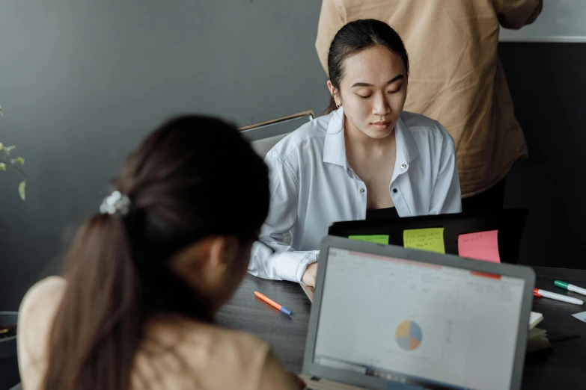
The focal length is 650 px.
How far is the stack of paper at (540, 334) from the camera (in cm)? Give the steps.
Edge pixels: (539, 312), (538, 351)
Real size parallel to the image plane ≈ 7.1 cm
Apparent size = √((539 - 538)² + (351 - 312)²) = 39 px
Depth = focal length × real size / apparent size = 650 × 7.1 / 39 = 118.3 cm
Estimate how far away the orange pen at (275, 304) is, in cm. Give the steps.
Edge pixels: (253, 293), (291, 314)
Real size parallel to the image plane ≈ 9.1 cm
Apparent size = √((291 - 253)² + (314 - 293)²) = 43 px
Depth = focal length × real size / apparent size = 650 × 9.1 / 43 = 137.6 cm
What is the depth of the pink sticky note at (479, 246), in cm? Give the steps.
Edge pixels: (457, 246), (498, 246)
Real size parallel to the image plane ≈ 7.9 cm
Apparent size = 498 - 457 = 41 px
Depth = focal length × real size / apparent size = 650 × 7.9 / 41 = 125.2 cm
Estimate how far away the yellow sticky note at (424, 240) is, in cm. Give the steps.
Edge pixels: (402, 239), (443, 239)
Real size parallel to the image plane ≈ 7.6 cm
Apparent size = 443 - 402 = 41 px
Depth = focal length × real size / apparent size = 650 × 7.6 / 41 = 120.5 cm
